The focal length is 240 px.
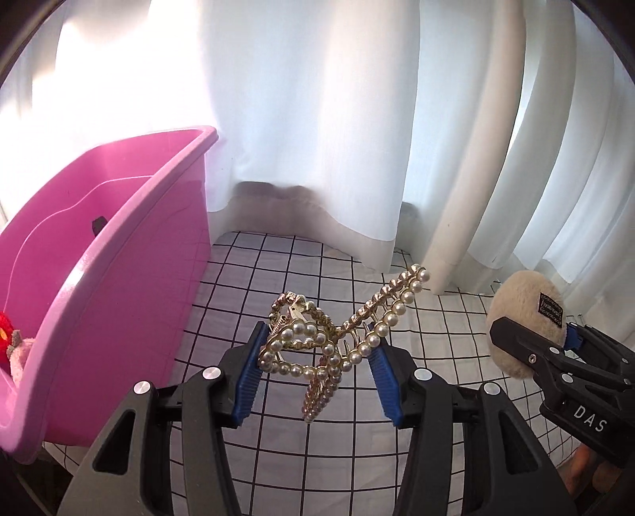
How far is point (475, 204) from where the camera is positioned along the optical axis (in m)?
0.243

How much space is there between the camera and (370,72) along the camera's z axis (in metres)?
0.181

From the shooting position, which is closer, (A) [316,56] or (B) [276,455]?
(B) [276,455]

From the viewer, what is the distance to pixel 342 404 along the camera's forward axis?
0.714 feet

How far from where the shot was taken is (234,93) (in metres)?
0.243

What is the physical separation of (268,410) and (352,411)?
83 millimetres

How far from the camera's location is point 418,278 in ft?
0.319

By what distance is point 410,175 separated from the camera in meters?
0.328

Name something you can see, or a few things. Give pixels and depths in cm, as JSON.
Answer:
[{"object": "curtain", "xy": [310, 119], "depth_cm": 28.6}]

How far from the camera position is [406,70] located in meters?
0.170

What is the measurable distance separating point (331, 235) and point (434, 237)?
0.152 metres

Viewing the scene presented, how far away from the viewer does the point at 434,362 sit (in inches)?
10.12

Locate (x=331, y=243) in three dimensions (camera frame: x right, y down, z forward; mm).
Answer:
(21, -33, 378)

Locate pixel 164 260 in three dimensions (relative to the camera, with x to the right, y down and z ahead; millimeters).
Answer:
(-137, -4, 187)

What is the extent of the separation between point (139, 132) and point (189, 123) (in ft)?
0.330

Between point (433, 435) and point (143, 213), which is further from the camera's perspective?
point (143, 213)

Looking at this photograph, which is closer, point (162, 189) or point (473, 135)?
point (162, 189)

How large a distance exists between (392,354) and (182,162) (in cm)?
19.6
